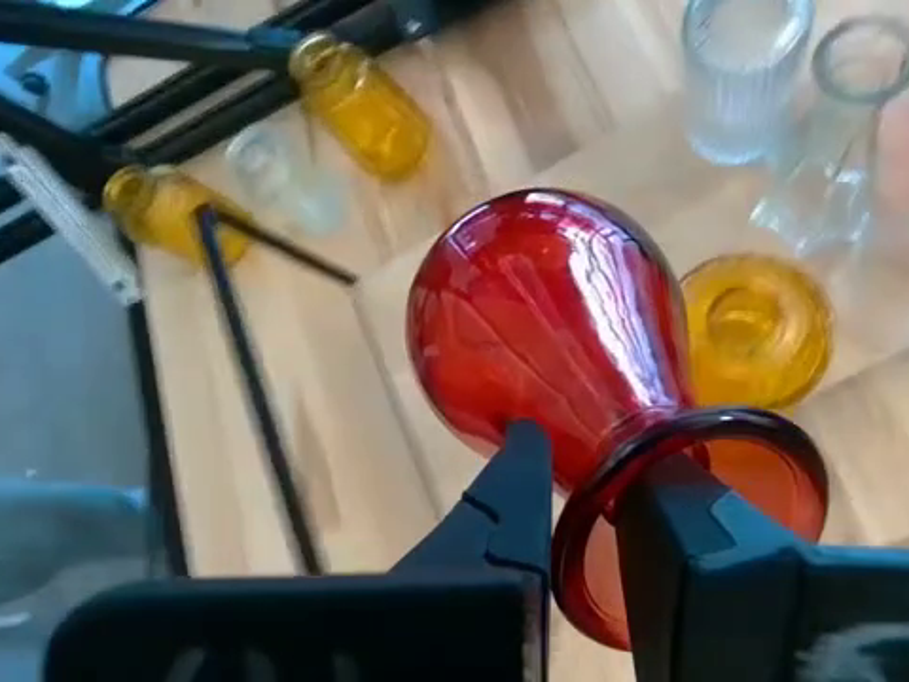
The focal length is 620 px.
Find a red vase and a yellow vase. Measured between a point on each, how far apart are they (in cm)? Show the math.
Red vase: at (546, 332), depth: about 11.8 cm
Yellow vase: at (368, 112), depth: about 42.4 cm
Offset in the image plane: about 19.0 cm
Depth offset = 42.4 - 11.8 = 30.6 cm
Distance = sqrt(offset in the image plane^2 + depth offset^2) = sqrt(19.0^2 + 30.6^2) = 36.0 cm
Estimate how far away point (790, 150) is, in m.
0.354
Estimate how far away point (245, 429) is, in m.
0.472
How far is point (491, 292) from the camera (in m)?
0.127
